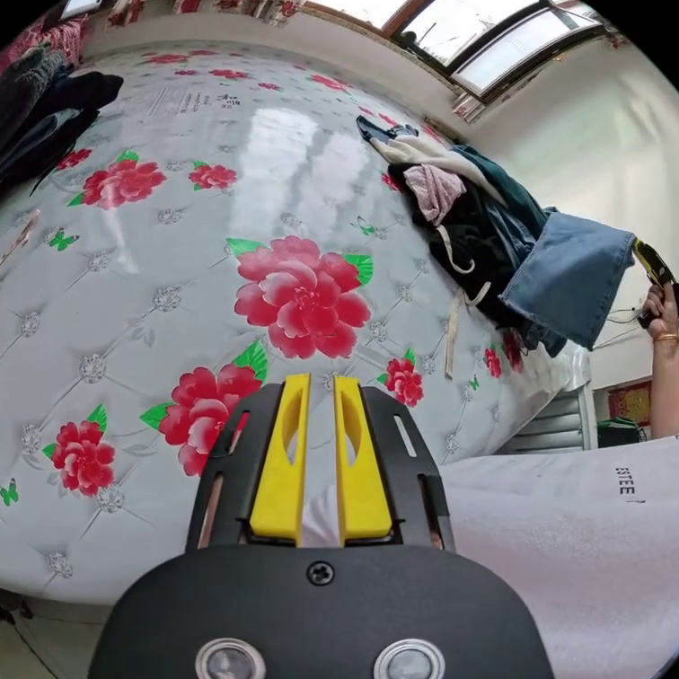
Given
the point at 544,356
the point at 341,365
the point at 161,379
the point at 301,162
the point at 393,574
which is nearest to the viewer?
the point at 393,574

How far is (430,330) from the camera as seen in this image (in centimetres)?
55.1

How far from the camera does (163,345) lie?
288 mm

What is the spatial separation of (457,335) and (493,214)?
456 millimetres

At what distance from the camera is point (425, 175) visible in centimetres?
68.2

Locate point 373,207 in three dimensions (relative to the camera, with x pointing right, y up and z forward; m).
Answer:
(0.091, 0.354, 0.632)

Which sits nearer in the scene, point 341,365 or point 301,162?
point 341,365

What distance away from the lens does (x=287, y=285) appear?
413mm

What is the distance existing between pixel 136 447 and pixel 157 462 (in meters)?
0.033

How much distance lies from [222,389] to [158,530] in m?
0.203

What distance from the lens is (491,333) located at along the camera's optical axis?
71.6 cm

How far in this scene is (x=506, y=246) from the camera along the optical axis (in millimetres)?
685

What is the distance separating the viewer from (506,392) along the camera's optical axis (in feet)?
2.163

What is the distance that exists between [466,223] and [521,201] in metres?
0.234

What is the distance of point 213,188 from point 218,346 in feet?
1.099

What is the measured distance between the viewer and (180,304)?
1.044 feet

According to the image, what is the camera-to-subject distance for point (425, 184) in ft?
2.218

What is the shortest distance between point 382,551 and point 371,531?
0.036ft

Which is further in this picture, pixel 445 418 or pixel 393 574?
pixel 445 418

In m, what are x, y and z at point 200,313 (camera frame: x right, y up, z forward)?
(-0.195, 0.041, 0.328)

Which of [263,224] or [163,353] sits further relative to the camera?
[263,224]

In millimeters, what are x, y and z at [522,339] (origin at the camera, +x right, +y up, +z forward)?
(664, 23, 790)

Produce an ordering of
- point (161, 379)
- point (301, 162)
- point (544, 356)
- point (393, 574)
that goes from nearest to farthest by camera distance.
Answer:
point (393, 574) → point (161, 379) → point (301, 162) → point (544, 356)
